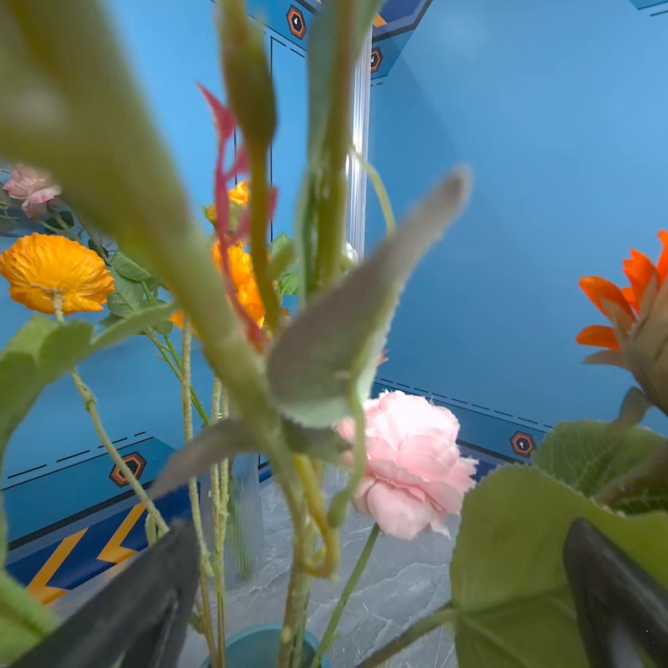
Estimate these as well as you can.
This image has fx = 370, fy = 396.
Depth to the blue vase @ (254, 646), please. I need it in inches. ~8.3 in
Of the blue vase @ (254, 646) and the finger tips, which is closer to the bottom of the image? the blue vase @ (254, 646)
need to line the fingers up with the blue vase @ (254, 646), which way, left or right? left
